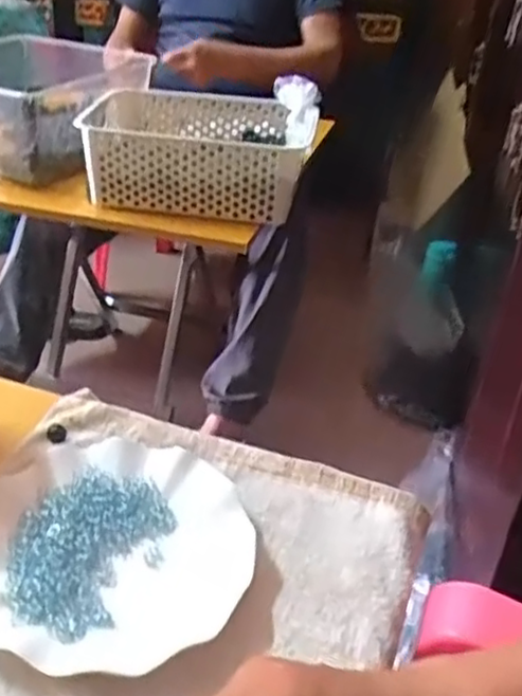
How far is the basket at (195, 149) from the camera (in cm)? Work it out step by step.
Opposite edges: (74, 125), (311, 153)
Real size ≈ 33.9 cm
Size in pixels = √((311 − 74)² + (153 − 125)²) = 239 px
Focal length ≈ 720 px
Distance = focal length × real size / size in pixels = 720 × 33.9 / 239 = 102.1 cm
